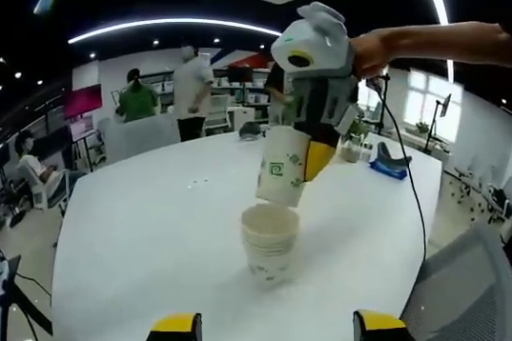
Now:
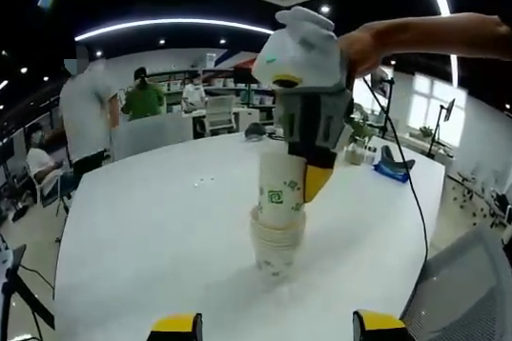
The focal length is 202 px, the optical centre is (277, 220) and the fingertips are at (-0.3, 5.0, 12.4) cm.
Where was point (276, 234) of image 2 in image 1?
[268, 239]
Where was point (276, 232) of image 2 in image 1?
[268, 236]
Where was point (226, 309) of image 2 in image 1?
[225, 310]
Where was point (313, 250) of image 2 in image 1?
[308, 249]
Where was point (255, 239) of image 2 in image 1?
[247, 246]
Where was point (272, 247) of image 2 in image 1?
[264, 253]
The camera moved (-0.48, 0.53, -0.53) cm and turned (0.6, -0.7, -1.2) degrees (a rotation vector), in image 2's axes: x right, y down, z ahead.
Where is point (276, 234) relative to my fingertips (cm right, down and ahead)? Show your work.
Same point in image 1: (268, 239)
Lens distortion: small
Corrected for the turn = (268, 239) rotated by (-0.6, 0.7, 1.2) degrees = (270, 241)
Shift in y = 241 - 234 = 7 px, too small to triangulate
Depth ~ 25.7 cm
Right of the camera = (x - centre x) * depth / focal length = (276 - 277) * 25.7 / 202 = -0.1 cm
Down from the camera = (y - centre y) * depth / focal length = (234 - 220) * 25.7 / 202 = 1.8 cm
From the fingertips = (right, down, depth) - fingertips = (-0.1, 1.8, 25.7) - (-0.3, 5.0, 12.4) = (0.2, -3.2, 13.3) cm
Between the fingers? no
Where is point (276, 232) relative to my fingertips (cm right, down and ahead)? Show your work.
Same point in image 1: (268, 236)
Lens distortion: small
Corrected for the turn = (268, 236) rotated by (-0.6, 0.7, 1.2) degrees = (270, 238)
Shift in x = 270 - 276 = -6 px, too small to triangulate
Depth ~ 25.6 cm
Right of the camera = (x - centre x) * depth / focal length = (276 - 277) * 25.6 / 202 = -0.1 cm
Down from the camera = (y - centre y) * depth / focal length = (232 - 220) * 25.6 / 202 = 1.5 cm
From the fingertips = (right, down, depth) - fingertips = (-0.1, 1.5, 25.6) - (-0.3, 5.0, 12.4) = (0.2, -3.5, 13.2) cm
Between the fingers? no
